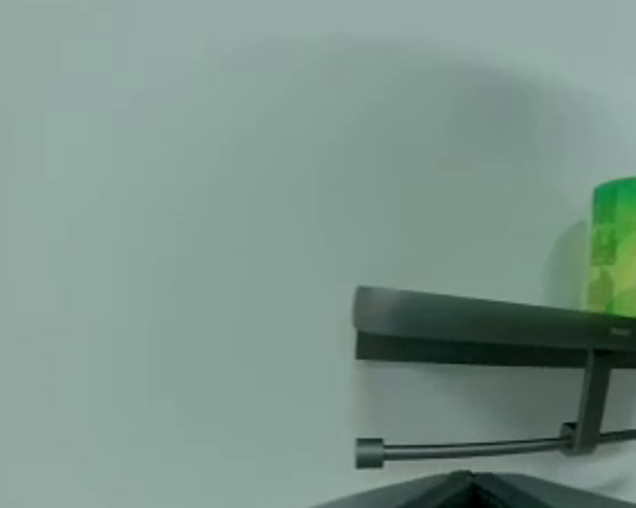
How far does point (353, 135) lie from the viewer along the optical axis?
0.829 feet

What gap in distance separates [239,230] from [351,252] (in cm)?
7.9

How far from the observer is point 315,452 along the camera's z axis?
22.6 centimetres

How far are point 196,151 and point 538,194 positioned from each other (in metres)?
0.26

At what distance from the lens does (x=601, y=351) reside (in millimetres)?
138

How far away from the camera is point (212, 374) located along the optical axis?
0.793 ft

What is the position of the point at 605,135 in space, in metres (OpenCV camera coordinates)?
(0.248, -0.125, 0.234)

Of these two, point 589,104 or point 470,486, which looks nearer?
point 470,486

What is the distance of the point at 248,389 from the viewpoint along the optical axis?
23.8cm

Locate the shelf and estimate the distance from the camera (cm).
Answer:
(520, 333), 13.4 cm

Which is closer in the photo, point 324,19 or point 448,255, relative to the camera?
point 448,255

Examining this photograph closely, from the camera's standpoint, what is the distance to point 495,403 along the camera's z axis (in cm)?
21.5

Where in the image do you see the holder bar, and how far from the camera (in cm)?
[529,448], 14.6 cm

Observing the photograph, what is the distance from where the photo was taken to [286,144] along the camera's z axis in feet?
0.84

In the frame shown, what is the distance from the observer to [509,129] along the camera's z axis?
24.3 centimetres

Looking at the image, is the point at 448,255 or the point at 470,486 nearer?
the point at 470,486

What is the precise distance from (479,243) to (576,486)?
241 mm

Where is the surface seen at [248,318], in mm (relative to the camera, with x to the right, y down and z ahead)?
(-48, 42, 243)

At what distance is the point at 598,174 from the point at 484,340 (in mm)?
224
